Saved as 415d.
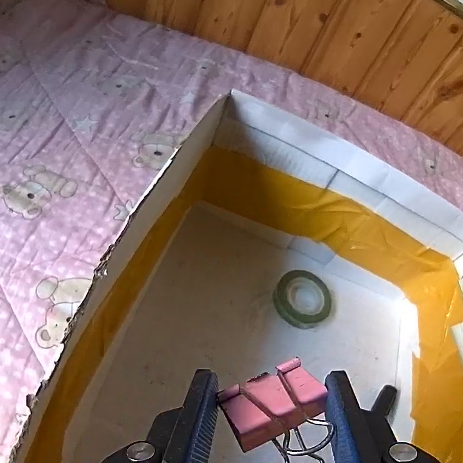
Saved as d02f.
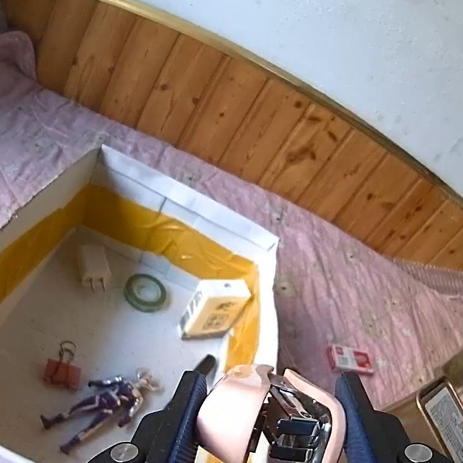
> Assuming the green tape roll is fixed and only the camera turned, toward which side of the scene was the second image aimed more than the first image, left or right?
right
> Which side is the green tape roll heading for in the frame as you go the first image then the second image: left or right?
left
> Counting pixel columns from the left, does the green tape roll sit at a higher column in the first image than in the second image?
yes
